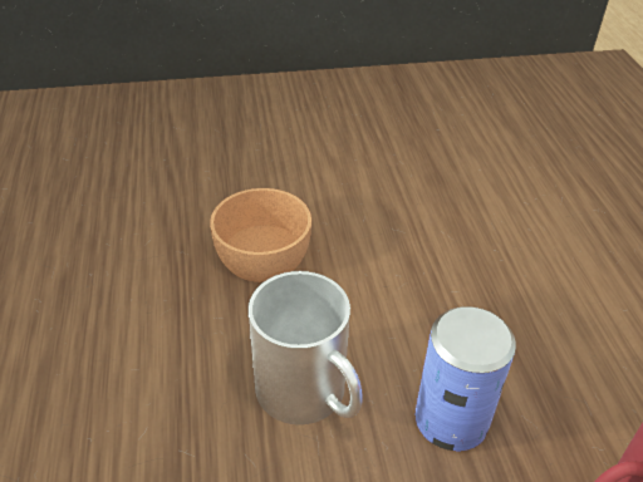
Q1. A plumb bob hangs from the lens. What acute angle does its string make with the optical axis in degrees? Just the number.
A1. 47

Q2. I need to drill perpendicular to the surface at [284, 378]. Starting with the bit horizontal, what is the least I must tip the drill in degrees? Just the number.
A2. 0

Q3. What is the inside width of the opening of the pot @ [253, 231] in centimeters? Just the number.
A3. 10.1

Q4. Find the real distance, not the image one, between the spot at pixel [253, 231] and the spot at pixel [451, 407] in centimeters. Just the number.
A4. 33.6

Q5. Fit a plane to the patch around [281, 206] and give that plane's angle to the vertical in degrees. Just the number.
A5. 5

